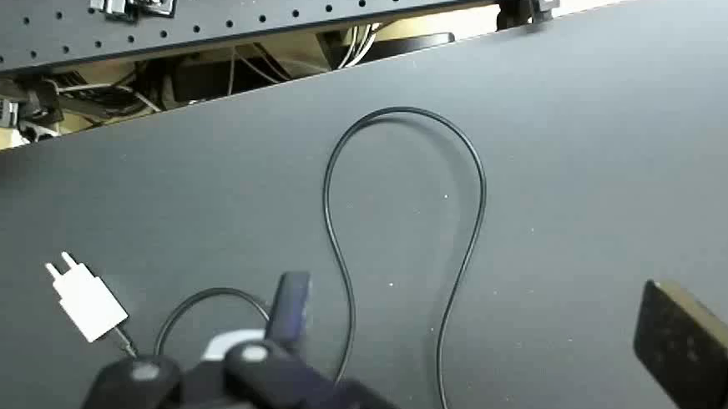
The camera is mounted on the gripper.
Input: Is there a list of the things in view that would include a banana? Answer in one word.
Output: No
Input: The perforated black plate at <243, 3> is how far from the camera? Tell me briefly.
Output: 55.5cm from the camera.
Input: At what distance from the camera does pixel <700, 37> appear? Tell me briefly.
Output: It's about 56.9cm away.
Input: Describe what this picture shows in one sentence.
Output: A white two-pin plug adapter and a looped black cable lie on a dark grey surface, with a perforated metal strip and some wires along the top and part of a dark gripper at the bottom.
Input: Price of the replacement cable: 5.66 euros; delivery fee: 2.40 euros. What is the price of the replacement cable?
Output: The replacement cable costs 5.66 euros.
